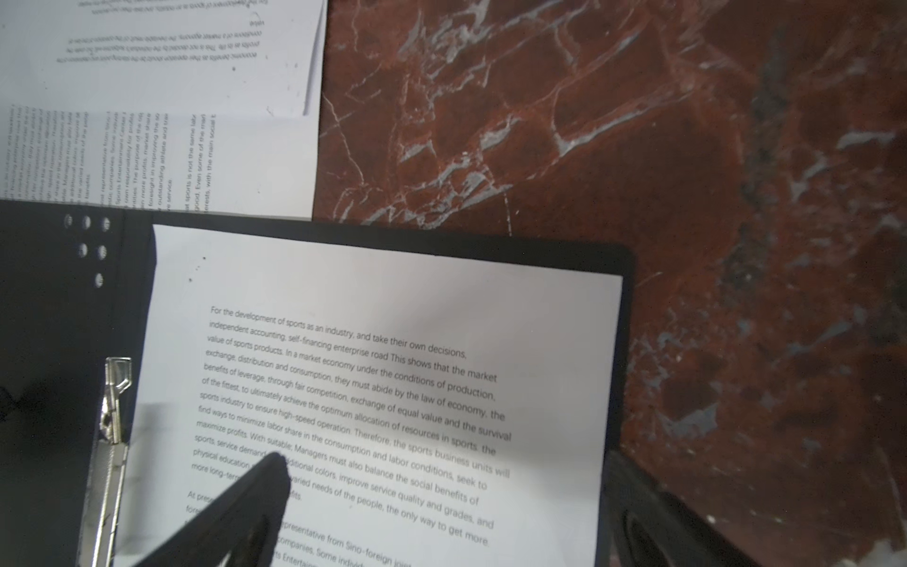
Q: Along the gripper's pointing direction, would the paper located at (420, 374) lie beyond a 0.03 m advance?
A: yes
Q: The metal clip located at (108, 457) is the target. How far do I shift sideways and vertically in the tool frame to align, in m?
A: left by 0.174 and down by 0.063
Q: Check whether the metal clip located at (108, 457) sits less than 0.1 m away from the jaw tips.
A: no
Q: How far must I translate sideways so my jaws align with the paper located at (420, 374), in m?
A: left by 0.007
